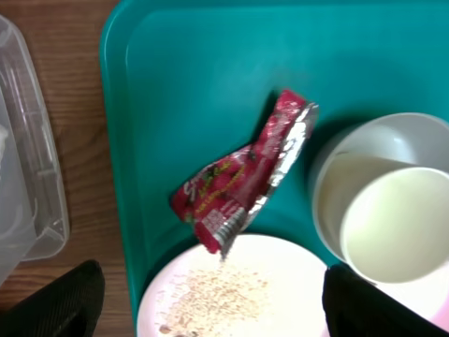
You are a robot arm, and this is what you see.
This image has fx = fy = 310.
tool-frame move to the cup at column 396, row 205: 10.9 centimetres right, 2.7 centimetres down, 8.3 centimetres forward
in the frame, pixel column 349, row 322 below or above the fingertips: below
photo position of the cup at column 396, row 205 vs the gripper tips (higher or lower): higher
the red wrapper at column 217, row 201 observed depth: 23.8 centimetres
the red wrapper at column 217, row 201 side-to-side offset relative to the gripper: 0.2 centimetres right
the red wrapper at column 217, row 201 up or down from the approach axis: down
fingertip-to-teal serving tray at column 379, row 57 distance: 22.9 centimetres
